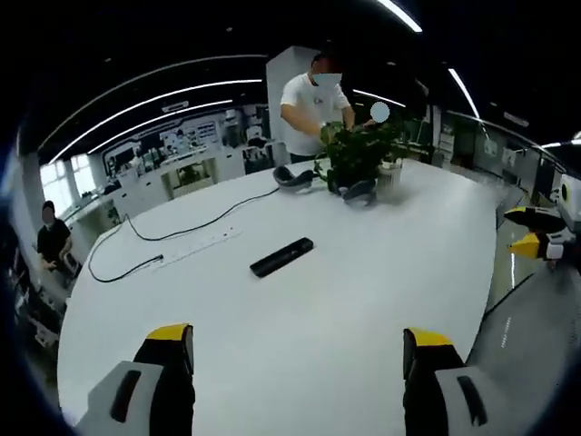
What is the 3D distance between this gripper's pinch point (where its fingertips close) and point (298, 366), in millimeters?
156

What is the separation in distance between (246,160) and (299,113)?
1739 mm

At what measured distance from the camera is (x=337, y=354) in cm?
22.4

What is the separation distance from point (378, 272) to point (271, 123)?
3456mm

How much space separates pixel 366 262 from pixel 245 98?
464.8cm

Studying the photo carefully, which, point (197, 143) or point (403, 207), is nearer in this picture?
point (403, 207)

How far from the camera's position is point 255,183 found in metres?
0.886

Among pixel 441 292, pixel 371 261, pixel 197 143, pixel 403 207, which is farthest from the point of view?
pixel 197 143

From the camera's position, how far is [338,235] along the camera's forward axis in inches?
18.44

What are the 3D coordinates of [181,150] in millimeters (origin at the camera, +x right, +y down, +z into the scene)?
(-2556, -1778, 3246)

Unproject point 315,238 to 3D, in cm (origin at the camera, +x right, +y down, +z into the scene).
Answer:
(3.6, 1.2, 46.3)

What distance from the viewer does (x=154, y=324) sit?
10.03 inches

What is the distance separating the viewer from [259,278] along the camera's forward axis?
0.363m

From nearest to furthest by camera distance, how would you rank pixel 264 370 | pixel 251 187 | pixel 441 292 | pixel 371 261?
pixel 264 370, pixel 441 292, pixel 371 261, pixel 251 187

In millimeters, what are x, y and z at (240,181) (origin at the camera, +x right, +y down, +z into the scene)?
(-314, -271, 938)

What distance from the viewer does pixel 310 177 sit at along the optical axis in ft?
2.297

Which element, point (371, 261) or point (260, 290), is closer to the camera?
point (260, 290)

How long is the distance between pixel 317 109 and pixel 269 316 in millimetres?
1242

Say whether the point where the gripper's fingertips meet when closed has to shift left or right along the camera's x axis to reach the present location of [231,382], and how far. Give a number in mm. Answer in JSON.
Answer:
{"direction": "left", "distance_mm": 90}

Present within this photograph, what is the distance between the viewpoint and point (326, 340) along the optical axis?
246mm

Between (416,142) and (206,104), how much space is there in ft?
13.309

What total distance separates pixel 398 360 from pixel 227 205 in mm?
689

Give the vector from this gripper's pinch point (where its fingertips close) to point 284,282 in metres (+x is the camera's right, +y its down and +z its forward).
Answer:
(-0.027, 0.040, 0.228)

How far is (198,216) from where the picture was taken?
0.623 meters

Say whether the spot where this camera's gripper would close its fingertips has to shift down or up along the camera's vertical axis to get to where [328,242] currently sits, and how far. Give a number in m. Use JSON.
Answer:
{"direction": "up", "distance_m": 0.030}

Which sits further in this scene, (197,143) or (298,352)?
(197,143)

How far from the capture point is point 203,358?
0.217m
